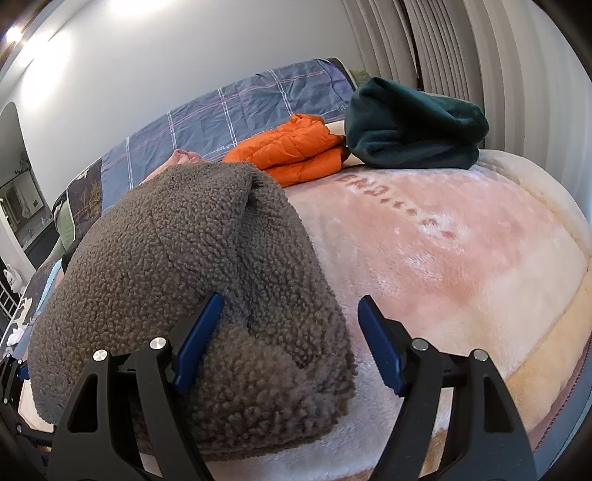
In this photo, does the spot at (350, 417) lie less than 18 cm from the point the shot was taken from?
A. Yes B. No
A. Yes
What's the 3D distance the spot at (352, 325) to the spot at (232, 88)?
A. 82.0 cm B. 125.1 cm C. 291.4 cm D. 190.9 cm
B. 125.1 cm
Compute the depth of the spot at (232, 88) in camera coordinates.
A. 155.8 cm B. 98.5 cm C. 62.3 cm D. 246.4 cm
B. 98.5 cm
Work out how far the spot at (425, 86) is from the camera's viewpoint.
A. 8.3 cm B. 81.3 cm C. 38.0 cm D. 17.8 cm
B. 81.3 cm
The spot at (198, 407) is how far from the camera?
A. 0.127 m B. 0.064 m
B. 0.064 m
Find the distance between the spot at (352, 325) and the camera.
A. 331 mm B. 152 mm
B. 152 mm
